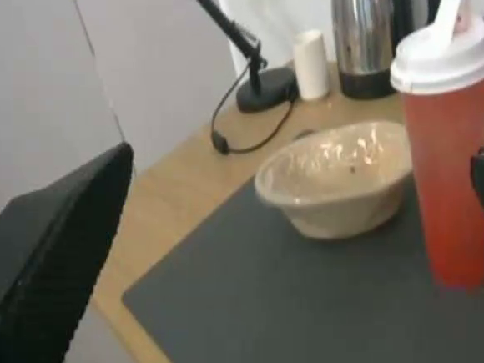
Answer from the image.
Tell me the width of the cup seen at (309, 44) in the real world. (in inches) Approximately 2.5 in.
Next: the beige bowl or the cup seen at (309, 44), which is closer to the camera? The beige bowl.
